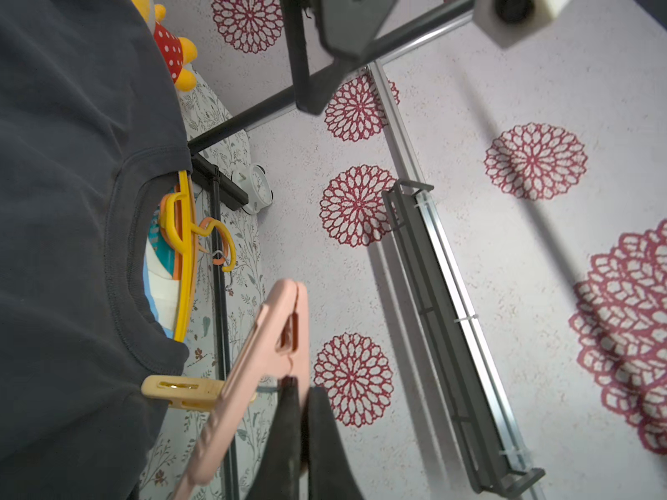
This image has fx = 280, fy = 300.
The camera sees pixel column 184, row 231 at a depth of 10.2 inches.
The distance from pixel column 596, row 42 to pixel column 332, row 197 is 24.9 inches.
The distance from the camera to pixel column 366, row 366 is 24.0 inches.
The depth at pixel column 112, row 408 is 6.0 inches.
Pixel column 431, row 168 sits 26.7 inches from the camera.
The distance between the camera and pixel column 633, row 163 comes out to 22.4 inches.
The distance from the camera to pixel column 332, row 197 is 29.1 inches.
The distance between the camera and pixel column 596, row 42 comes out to 25.6 inches.
